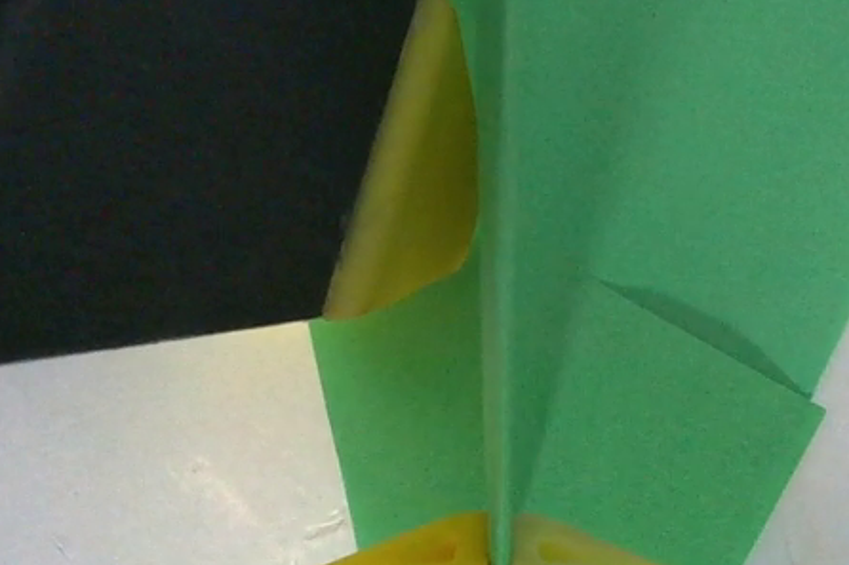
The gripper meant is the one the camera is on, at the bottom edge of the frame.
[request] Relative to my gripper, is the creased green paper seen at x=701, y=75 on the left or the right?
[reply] right
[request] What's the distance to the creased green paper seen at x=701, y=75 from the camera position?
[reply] 10.6 cm
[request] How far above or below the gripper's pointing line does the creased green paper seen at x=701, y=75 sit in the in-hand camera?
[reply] 5.1 cm up
